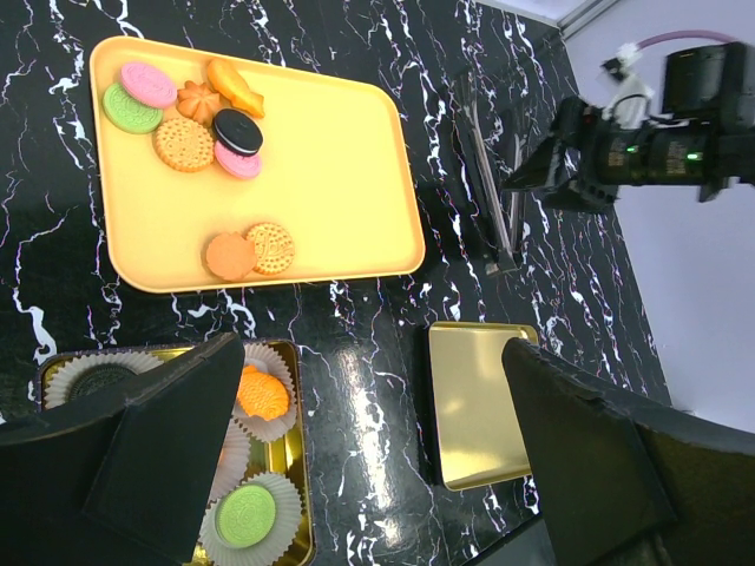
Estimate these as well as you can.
Of the gold tin @ (281, 456) and the tan cookie @ (184, 142), the object with the smaller distance to the gripper's fingertips is the gold tin.
Vertical direction in the photo, the gold tin @ (281, 456) to the orange tray @ (334, 182): up.
In image terms, to be aligned with the gripper, the orange tray @ (334, 182) must travel to the right.
The orange tray @ (334, 182) sits, compared with the green cookie @ (126, 112), to the right in the photo.
